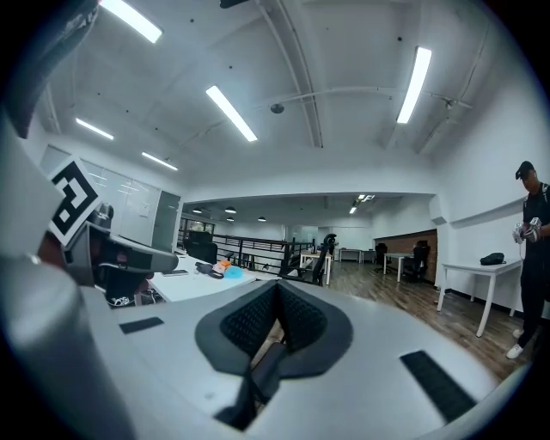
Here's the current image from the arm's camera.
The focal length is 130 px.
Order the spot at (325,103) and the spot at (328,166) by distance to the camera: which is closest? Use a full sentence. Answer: When the spot at (325,103) and the spot at (328,166) are compared by distance to the camera, the closer is the spot at (325,103).
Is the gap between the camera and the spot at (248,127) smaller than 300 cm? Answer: yes
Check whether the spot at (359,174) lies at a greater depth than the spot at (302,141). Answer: no
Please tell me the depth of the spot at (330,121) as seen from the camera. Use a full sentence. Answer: The depth of the spot at (330,121) is 241 cm.
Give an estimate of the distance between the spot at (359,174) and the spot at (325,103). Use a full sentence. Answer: The segment joining the spot at (359,174) and the spot at (325,103) has a length of 176 cm.
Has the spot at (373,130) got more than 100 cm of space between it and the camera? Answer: yes
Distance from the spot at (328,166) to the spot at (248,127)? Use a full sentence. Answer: The distance from the spot at (248,127) to the spot at (328,166) is 213 cm.
